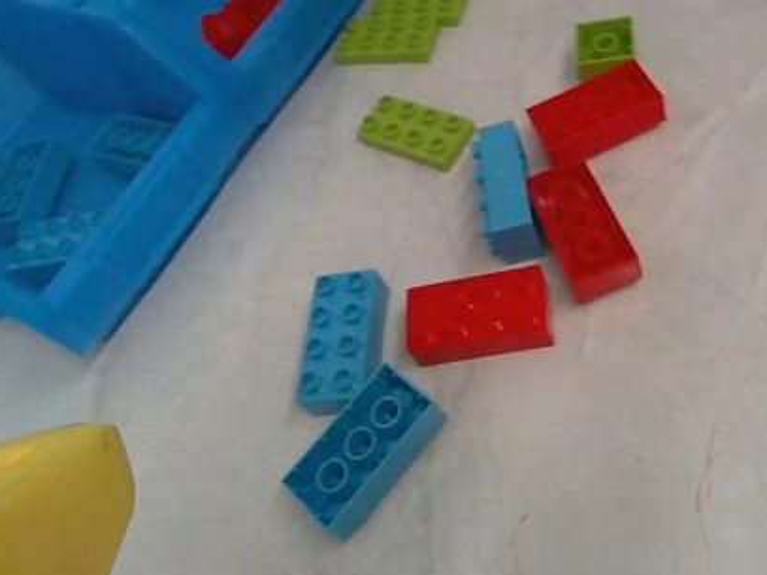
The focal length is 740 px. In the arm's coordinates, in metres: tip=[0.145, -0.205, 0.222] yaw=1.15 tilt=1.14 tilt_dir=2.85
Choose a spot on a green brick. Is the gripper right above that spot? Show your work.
Green brick: pixel (415, 131)
Where the gripper would land: below the picture
Offset right in the picture ≈ -0.095 m
Offset up in the picture ≈ 0.246 m
Picture right, in the arm's axes = (cos(yaw), sin(yaw)) = (cos(1.15), sin(1.15)) = (0.408, 0.913)
Picture up, in the arm's axes = (-sin(yaw), cos(yaw)) = (-0.913, 0.408)
Move = offset right · picture right + offset up · picture up = -0.095 · (0.408, 0.913) + 0.246 · (-0.913, 0.408) = (-0.263, 0.014) m
Goal = tip + move = (0.145, -0.205) + (-0.263, 0.014) = (-0.118, -0.191) m
Length of the move = √((-0.263)² + 0.014²) = 0.263 m
Lined up (within 0.02 m)? 0.263 ≥ 0.02, so no
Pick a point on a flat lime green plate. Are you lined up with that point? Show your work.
Flat lime green plate: pixel (402, 21)
Where the gripper would land: below the picture
Offset right in the picture ≈ -0.109 m
Offset up in the picture ≈ 0.341 m
Picture right, in the arm's axes = (cos(yaw), sin(yaw)) = (cos(1.15), sin(1.15)) = (0.408, 0.913)
Picture up, in the arm's axes = (-sin(yaw), cos(yaw)) = (-0.913, 0.408)
Move = offset right · picture right + offset up · picture up = -0.109 · (0.408, 0.913) + 0.341 · (-0.913, 0.408) = (-0.356, 0.040) m
Goal = tip + move = (0.145, -0.205) + (-0.356, 0.040) = (-0.211, -0.165) m
Length of the move = √((-0.356)² + 0.040²) = 0.358 m
Lined up (within 0.02 m)? 0.358 ≥ 0.02, so no
